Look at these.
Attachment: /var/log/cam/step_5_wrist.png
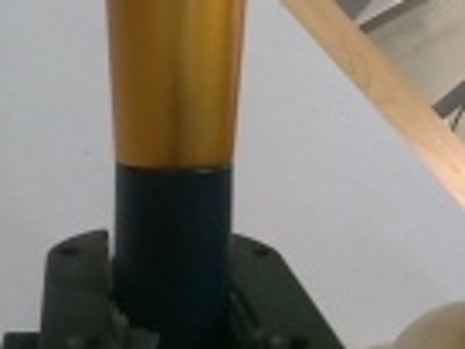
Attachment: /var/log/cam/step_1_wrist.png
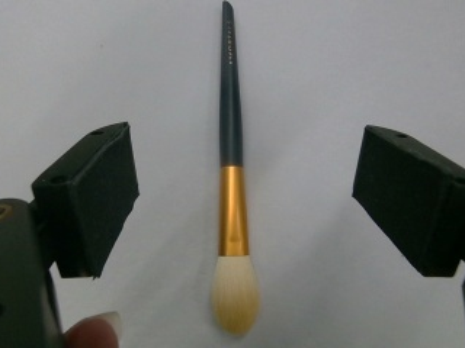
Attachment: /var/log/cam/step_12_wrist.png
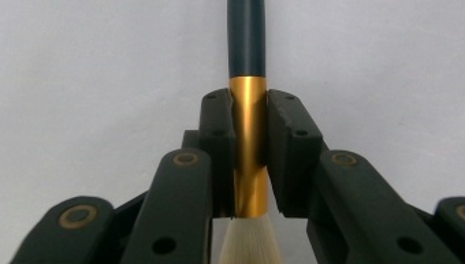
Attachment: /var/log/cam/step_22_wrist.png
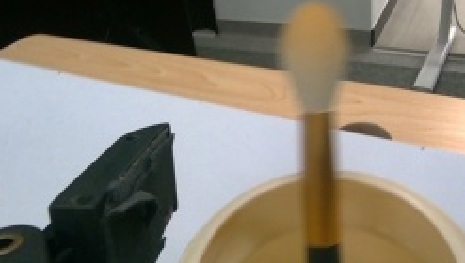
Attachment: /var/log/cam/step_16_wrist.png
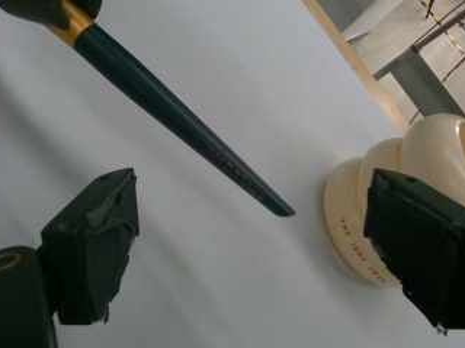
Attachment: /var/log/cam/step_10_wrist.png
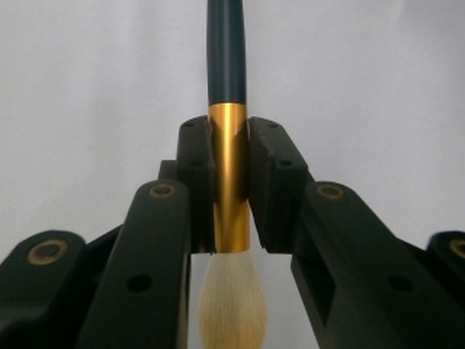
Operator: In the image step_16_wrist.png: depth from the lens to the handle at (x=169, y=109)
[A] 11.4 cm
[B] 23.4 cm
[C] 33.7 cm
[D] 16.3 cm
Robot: [A]
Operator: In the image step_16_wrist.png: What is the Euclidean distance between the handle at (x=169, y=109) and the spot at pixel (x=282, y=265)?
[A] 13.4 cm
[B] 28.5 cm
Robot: [A]
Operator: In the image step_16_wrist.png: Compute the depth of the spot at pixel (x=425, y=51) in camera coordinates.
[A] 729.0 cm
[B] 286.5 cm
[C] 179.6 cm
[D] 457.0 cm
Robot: [B]
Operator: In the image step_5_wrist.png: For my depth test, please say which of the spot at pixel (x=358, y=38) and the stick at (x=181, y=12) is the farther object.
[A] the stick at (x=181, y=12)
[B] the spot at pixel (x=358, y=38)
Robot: [B]
